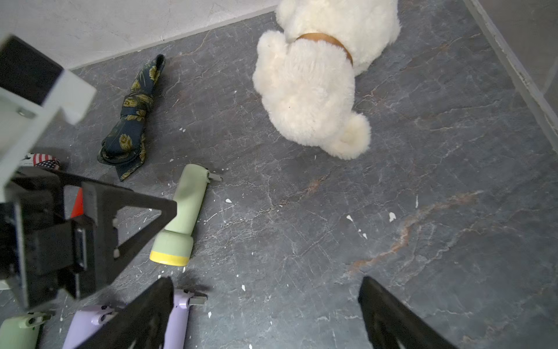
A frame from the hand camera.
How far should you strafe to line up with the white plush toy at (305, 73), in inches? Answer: right by 1.4
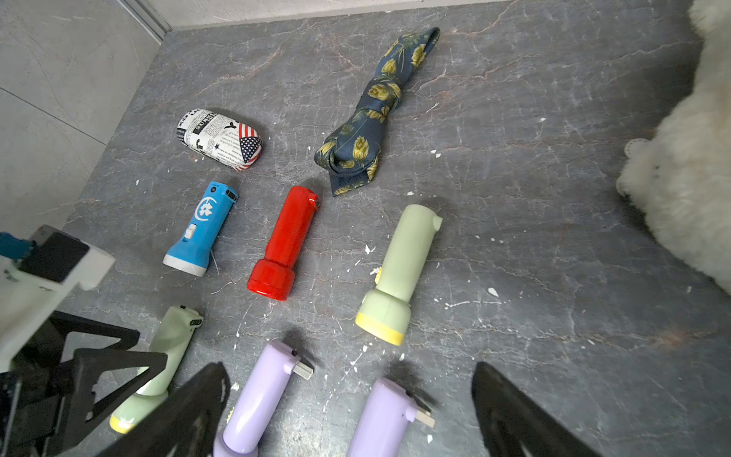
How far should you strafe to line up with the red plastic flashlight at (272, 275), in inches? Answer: left by 3.3
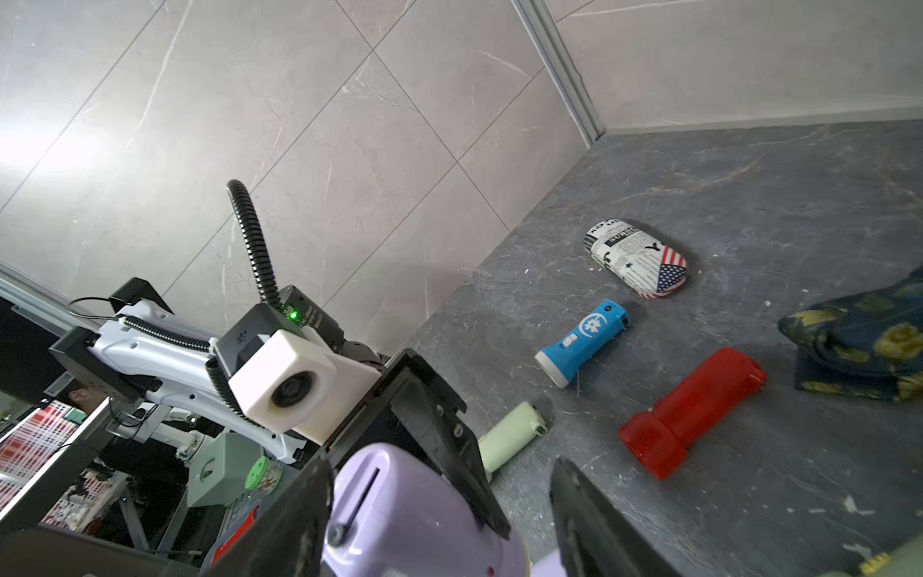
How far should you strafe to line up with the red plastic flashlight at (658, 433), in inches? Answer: right by 7.0
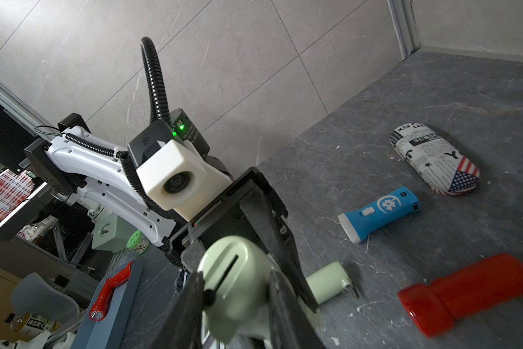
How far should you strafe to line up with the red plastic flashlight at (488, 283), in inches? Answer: right by 10.3
